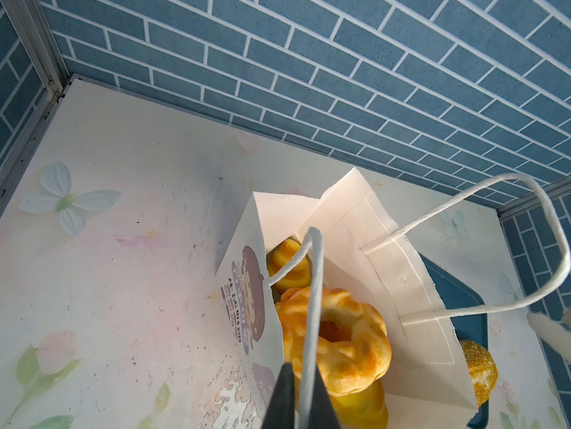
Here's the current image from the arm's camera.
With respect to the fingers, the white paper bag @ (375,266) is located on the right.
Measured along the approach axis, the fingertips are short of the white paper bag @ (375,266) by 146 mm.
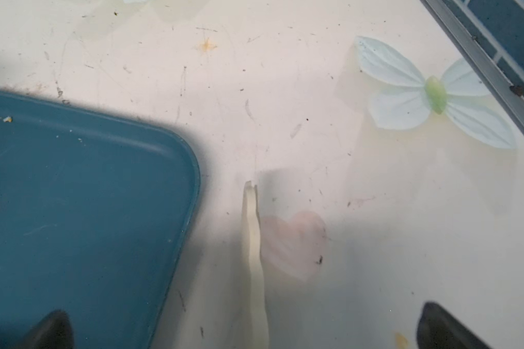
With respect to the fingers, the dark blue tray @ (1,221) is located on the left.
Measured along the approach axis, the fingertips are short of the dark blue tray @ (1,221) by 73 mm.
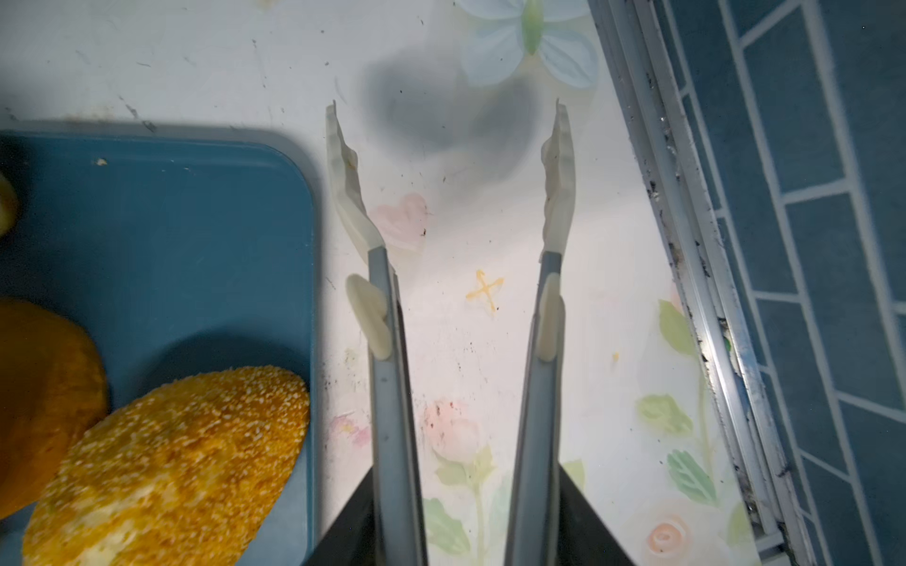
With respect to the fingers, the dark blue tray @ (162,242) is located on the left.
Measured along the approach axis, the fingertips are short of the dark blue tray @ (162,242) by 125 mm.
